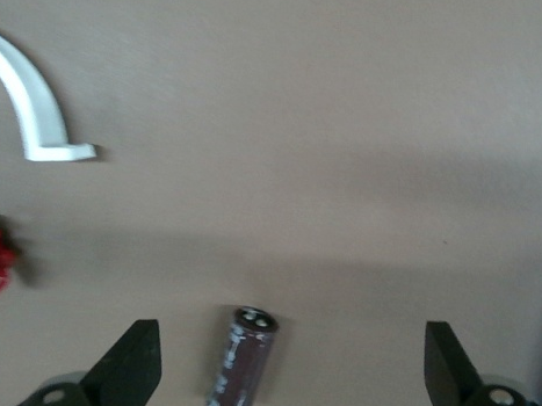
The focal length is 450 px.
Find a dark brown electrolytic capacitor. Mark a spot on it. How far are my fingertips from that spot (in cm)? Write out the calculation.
Where the fingertips would meet: at (292, 345), depth ≈ 16.4 cm
Dark brown electrolytic capacitor: at (253, 327), depth ≈ 26.6 cm
Ahead = object depth - fingertip depth = 26.6 - 16.4 = 10.2 cm
Right of the fingertips ≈ -2.9 cm
Down from the fingertips ≈ 2.8 cm
Distance = sqrt(ahead^2 + right^2 + down^2) = sqrt(10.2^2 + (-2.9)^2 + 2.8^2) = 11.0 cm
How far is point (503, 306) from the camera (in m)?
0.299
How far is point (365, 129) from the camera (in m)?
0.282
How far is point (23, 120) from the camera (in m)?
0.248
